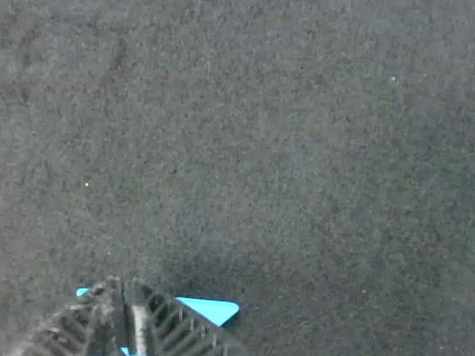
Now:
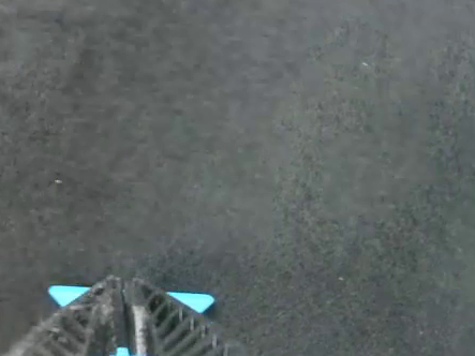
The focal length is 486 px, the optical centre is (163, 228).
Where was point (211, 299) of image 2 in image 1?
[236, 307]
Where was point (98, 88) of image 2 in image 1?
[129, 93]
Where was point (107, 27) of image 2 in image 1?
[141, 33]
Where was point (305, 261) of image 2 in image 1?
[329, 272]
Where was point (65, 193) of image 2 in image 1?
[94, 197]
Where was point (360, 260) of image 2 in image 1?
[384, 273]
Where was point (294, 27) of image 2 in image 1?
[325, 40]
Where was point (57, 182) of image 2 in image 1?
[86, 186]
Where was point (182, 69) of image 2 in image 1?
[213, 77]
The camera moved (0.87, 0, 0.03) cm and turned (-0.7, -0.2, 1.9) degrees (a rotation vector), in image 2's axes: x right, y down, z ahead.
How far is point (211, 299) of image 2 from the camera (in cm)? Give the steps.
In image 1: (236, 307)
Lens distortion: small
Without the rotation = (236, 307) rotated by (0.7, 0.2, -1.9) degrees = (240, 298)
Disparity in x = 240 − 211 = 29 px
Pixels from centre = 240 − 163 = 77 px
Depth = (focal length × move right − pixels from centre × move ahead) ÷ disparity = (486 × 0.87 − 77 × 0.03) ÷ 29 = (422.82 − 2.31) ÷ 29 = 420.51 ÷ 29 = 14.5 cm
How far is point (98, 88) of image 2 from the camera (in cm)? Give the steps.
In image 1: (129, 93)
Lens distortion: small
Without the rotation = (129, 93) rotated by (0.7, 0.2, -1.9) degrees = (126, 88)
Disparity in x = 126 − 98 = 28 px
Pixels from centre = 126 − 163 = -37 px
Depth = (focal length × move right − pixels from centre × move ahead) ÷ disparity = (486 × 0.87 − (-37) × 0.03) ÷ 28 = (422.82 − (-1.11)) ÷ 28 = 423.93 ÷ 28 = 15.1 cm
